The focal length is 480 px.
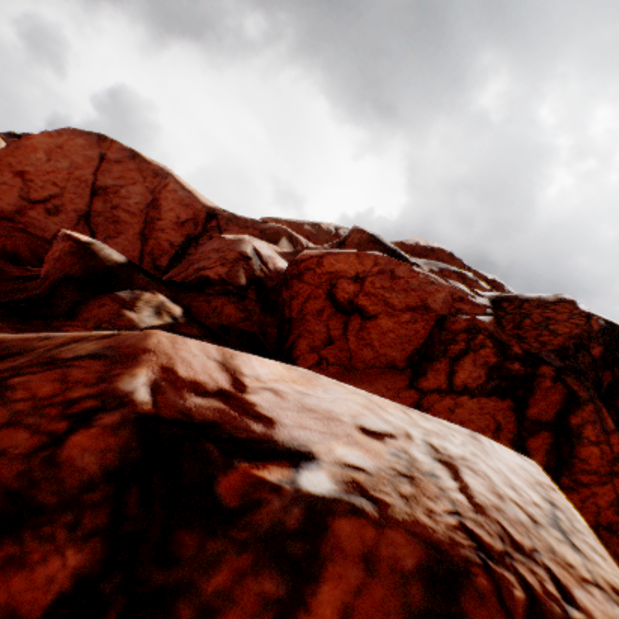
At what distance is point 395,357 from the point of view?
1441 centimetres

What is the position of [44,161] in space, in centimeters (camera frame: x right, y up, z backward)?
(-1473, 827, -2753)

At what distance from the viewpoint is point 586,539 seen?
237 inches

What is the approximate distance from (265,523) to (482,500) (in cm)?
252

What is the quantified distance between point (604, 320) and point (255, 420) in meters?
14.6

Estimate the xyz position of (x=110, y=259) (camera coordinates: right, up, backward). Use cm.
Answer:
(-663, 168, -1651)

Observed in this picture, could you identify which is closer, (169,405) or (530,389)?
(169,405)

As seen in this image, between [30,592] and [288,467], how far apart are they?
2.01 m

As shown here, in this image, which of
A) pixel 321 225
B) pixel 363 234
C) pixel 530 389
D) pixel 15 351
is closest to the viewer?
pixel 15 351

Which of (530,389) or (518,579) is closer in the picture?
(518,579)

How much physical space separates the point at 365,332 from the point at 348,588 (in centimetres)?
1140

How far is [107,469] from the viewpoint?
13.2 feet

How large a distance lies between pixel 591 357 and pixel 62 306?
15864 mm

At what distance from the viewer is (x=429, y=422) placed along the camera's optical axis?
708 cm

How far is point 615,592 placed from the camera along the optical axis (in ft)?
16.7

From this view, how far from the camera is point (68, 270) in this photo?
1547 cm

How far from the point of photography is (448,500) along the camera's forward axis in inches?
187

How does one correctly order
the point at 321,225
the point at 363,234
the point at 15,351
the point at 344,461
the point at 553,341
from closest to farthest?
1. the point at 344,461
2. the point at 15,351
3. the point at 553,341
4. the point at 363,234
5. the point at 321,225

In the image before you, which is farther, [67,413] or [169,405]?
[169,405]

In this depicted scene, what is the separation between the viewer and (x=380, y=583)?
3680 mm

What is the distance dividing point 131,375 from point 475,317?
39.2ft

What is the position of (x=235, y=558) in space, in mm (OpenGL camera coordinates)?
(-554, -1902, -3775)

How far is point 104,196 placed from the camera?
1077 inches
